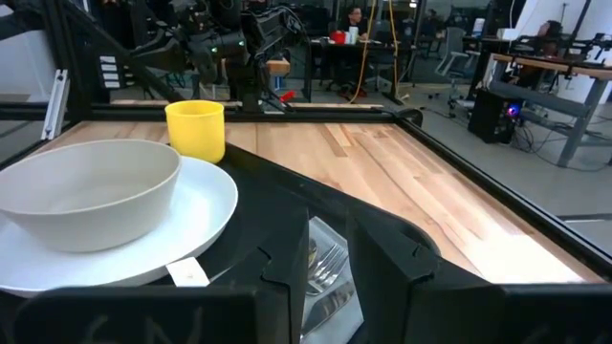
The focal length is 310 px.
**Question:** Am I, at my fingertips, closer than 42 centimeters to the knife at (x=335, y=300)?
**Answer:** Yes.

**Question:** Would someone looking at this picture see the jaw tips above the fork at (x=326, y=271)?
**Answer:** Yes.

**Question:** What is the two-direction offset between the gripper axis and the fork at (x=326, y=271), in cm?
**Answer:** Right by 0.9 centimeters, then down by 13.9 centimeters.

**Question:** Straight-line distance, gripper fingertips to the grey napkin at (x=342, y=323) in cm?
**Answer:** 17.2 centimeters.

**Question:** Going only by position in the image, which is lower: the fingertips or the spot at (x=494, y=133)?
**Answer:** The fingertips.

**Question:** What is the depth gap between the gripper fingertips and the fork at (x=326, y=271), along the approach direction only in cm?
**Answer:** 15.0 centimeters.

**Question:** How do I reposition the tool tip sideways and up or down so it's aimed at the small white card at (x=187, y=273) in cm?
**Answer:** Left by 11.4 centimeters, then down by 12.3 centimeters.

